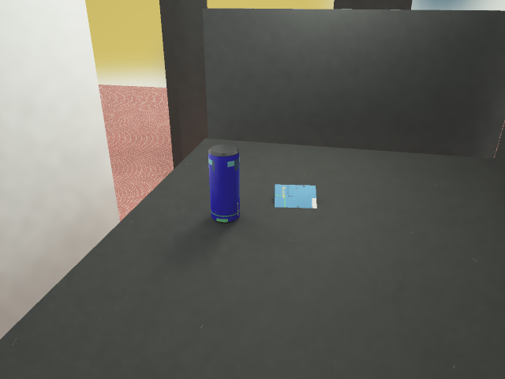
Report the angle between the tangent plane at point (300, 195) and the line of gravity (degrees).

60

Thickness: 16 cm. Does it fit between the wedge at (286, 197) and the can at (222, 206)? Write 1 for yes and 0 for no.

0

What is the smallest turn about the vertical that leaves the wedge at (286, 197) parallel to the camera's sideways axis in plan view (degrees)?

3

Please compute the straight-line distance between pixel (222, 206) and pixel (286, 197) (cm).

15

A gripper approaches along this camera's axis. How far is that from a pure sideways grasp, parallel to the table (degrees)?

25

